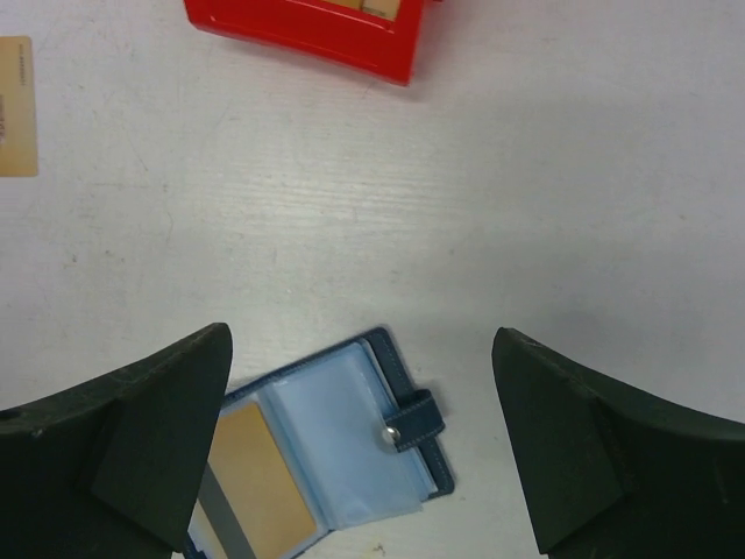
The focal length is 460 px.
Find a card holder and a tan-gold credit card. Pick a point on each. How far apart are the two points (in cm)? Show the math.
Card holder: pixel (324, 445), depth ≈ 26.0 cm
Tan-gold credit card: pixel (19, 151), depth ≈ 28.7 cm
Gap across the image ≈ 26.3 cm
Depth gap = 28.7 - 26.0 = 2.7 cm
Total distance = √(gap across the image² + depth gap²) = √(26.3² + 2.7²) = 26.4 cm
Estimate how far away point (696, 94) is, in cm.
23.0
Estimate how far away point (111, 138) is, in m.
0.277
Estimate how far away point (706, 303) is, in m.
0.238
